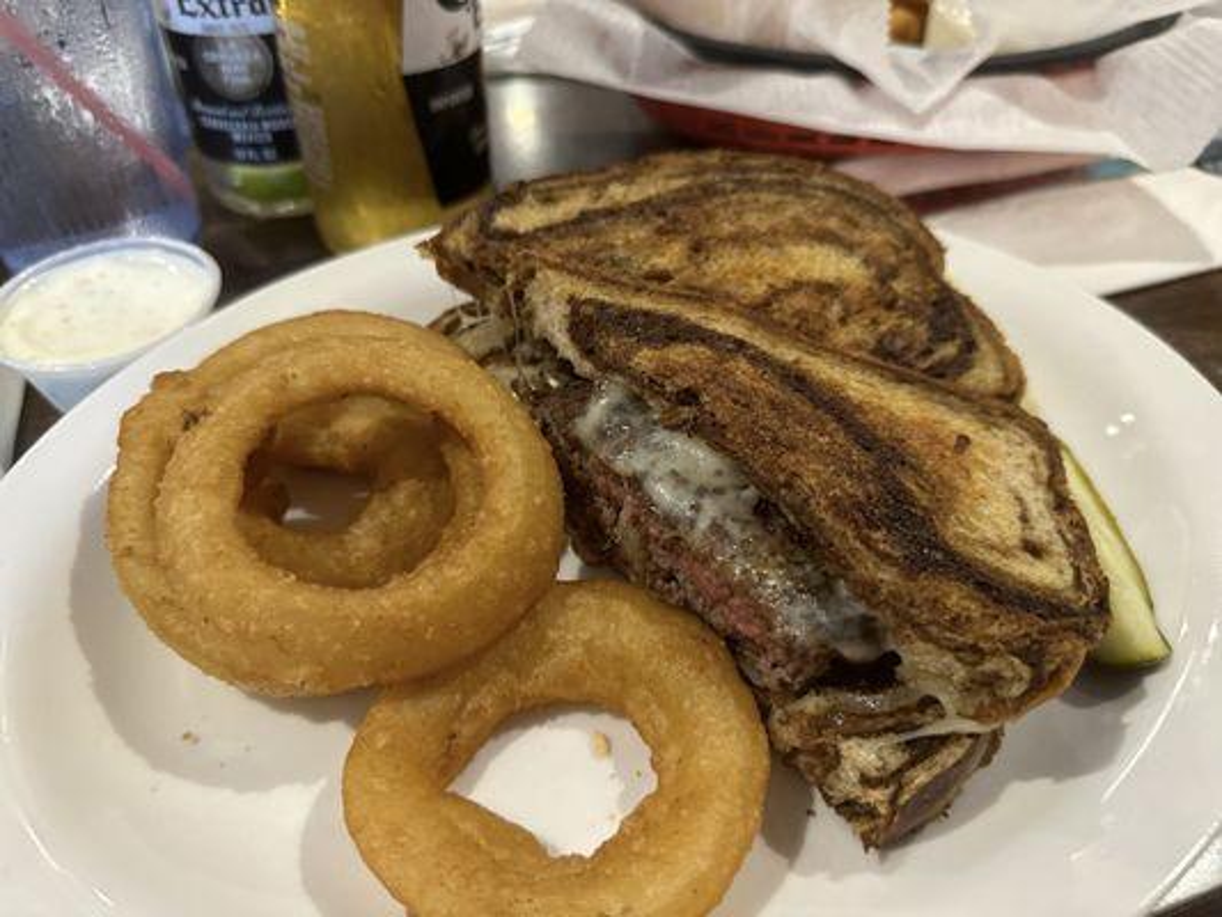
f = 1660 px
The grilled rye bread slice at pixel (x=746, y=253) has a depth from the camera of 33.5 centimetres.
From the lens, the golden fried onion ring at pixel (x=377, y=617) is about 26.7 centimetres away.
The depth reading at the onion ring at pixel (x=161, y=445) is 30.2 centimetres.
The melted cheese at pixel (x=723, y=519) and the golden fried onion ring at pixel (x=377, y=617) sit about 6.1 centimetres from each other.
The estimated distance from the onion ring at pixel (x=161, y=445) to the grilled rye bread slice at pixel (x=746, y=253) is 12.0 centimetres.
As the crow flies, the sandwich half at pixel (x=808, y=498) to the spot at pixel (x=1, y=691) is 14.0 centimetres.
